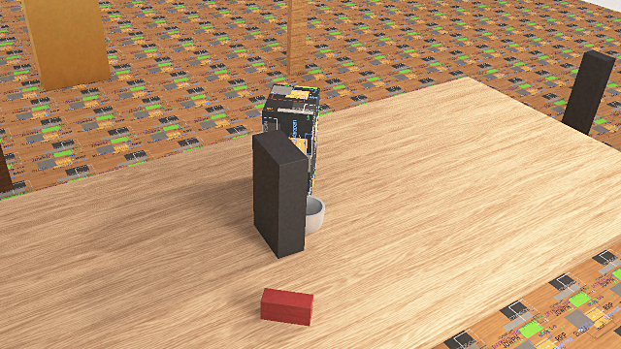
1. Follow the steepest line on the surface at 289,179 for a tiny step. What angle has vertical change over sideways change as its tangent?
90 deg.
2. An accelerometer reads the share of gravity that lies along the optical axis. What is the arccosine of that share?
56 deg.
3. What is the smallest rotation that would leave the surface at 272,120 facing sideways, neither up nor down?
0 deg.
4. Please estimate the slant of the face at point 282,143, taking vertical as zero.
90 deg.
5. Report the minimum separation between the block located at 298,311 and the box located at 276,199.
0.106 m.
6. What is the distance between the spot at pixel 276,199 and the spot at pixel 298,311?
0.180 m.
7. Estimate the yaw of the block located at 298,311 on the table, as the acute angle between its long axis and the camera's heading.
83 deg.
